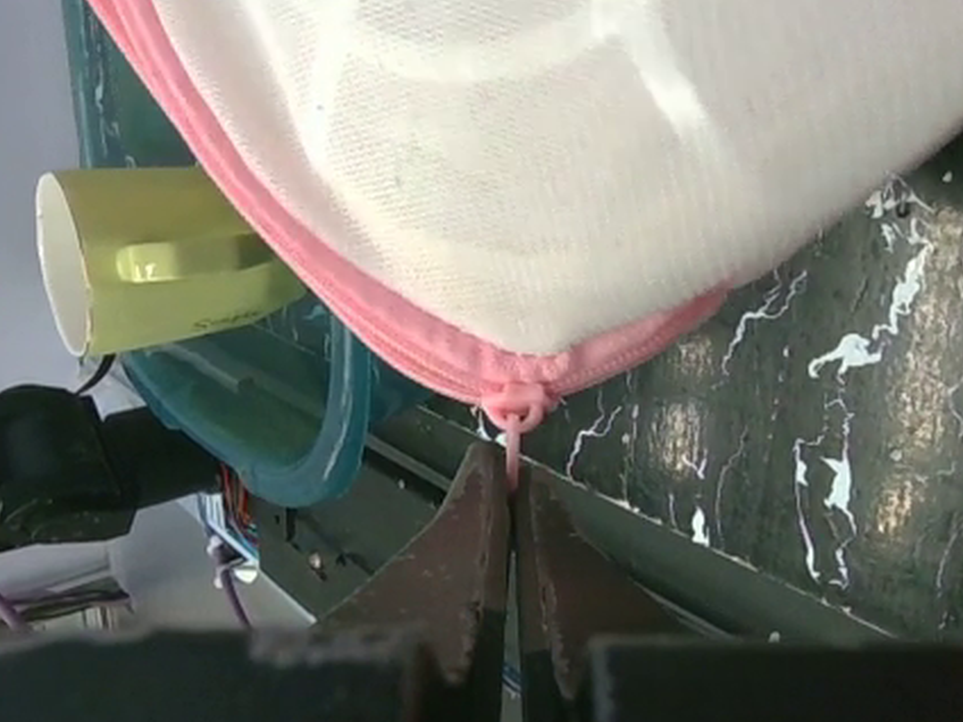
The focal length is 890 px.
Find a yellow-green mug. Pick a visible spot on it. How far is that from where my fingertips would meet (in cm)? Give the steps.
Where the fingertips would meet: at (514, 477), depth ≈ 14.9 cm
Yellow-green mug: at (148, 259), depth ≈ 34.9 cm
Forward = object depth − fingertip depth = 34.9 − 14.9 = 20.0 cm
Right of the fingertips ≈ -14.6 cm
Down from the fingertips ≈ -5.9 cm
Distance = √(forward² + right² + down²) = √(20.0² + (-14.6)² + (-5.9)²) = 25.5 cm
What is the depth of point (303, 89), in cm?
12.7
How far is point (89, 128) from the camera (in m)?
0.670
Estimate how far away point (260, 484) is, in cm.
35.1
